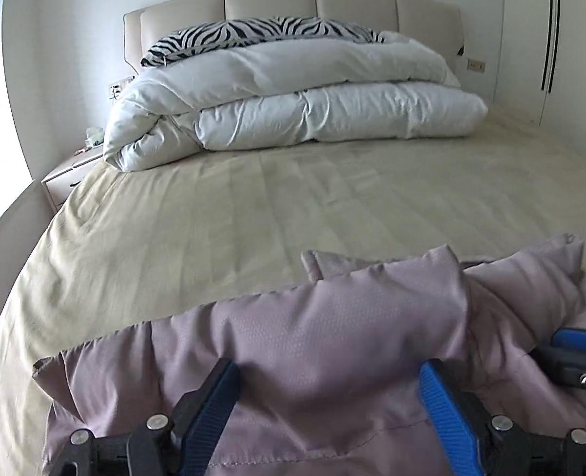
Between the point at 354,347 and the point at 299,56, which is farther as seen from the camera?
the point at 299,56

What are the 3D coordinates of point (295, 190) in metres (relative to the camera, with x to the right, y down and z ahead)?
(0.004, -0.078, 0.480)

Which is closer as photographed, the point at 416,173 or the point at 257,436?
the point at 257,436

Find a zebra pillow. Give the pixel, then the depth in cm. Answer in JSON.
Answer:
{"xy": [259, 35], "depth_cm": 56.1}

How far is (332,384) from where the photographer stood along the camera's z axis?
109mm

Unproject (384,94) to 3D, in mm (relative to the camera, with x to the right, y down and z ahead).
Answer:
(199, -340, 608)

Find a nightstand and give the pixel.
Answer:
[69,174]

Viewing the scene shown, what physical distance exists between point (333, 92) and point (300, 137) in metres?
0.130

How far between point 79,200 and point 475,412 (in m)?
0.766

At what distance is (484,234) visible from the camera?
35.8cm

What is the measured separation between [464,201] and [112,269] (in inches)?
21.23

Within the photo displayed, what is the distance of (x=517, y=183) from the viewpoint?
1.561 ft

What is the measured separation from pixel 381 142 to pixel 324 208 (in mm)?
326

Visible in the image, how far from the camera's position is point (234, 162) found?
0.580 meters

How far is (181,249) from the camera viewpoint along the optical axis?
37.1cm

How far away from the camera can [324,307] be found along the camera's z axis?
5.01 inches

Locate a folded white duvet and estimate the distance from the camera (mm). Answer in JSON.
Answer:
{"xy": [303, 106], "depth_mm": 604}

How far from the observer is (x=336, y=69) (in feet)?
1.909

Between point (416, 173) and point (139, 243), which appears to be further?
point (416, 173)

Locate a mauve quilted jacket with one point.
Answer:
(327, 335)

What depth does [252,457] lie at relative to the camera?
99 mm

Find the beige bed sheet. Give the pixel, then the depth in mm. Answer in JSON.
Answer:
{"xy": [279, 198], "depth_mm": 464}
